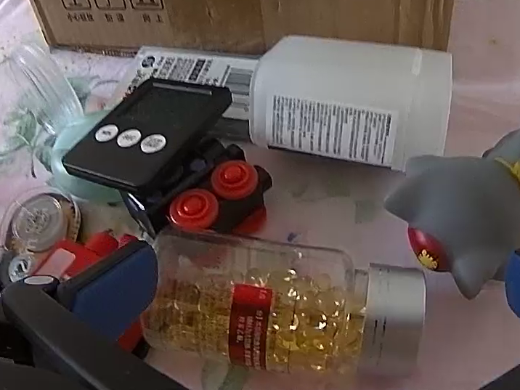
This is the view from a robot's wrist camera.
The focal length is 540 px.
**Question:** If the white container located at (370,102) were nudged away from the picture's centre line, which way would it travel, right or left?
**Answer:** right

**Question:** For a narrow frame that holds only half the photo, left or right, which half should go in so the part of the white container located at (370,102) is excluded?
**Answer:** left

